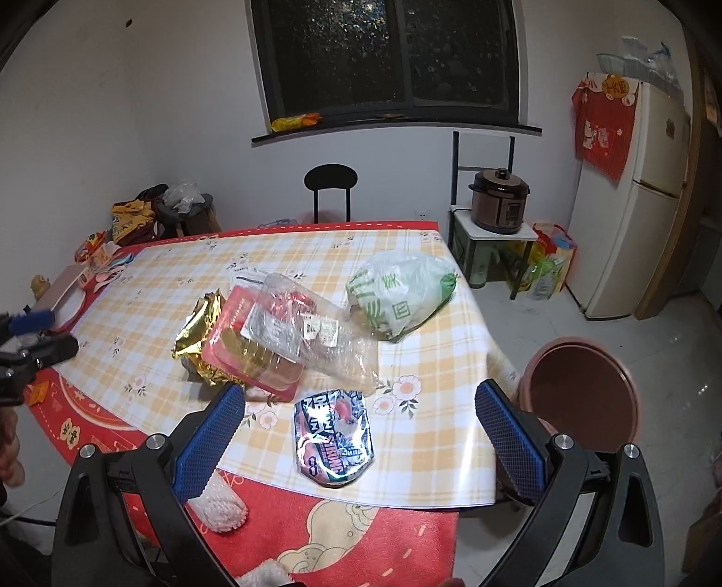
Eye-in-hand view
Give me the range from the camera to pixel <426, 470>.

10.3 inches

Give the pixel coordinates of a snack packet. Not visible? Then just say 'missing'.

<334, 448>

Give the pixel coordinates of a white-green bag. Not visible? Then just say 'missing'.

<399, 293>

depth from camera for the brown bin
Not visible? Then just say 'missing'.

16.3 inches

